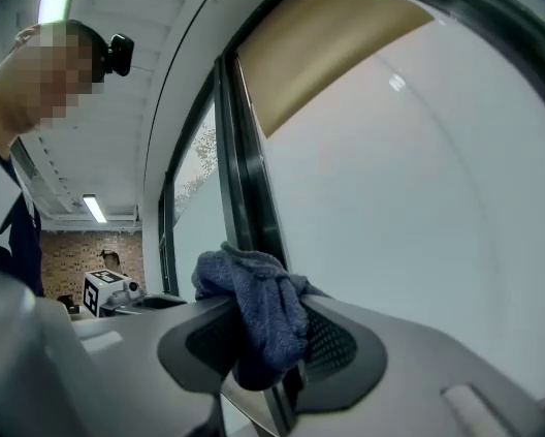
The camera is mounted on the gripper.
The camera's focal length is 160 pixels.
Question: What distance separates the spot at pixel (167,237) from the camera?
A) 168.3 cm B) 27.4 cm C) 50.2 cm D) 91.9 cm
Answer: A)

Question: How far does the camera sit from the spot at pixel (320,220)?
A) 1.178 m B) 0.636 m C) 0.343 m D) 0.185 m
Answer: C)

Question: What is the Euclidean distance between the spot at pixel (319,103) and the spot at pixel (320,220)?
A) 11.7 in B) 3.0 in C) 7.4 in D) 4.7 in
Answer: A)

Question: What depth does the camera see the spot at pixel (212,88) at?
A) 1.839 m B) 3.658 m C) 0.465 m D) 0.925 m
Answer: D)

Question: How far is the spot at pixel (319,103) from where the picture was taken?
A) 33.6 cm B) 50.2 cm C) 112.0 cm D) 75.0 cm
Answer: A)

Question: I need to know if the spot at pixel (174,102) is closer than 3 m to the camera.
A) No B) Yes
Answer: B)

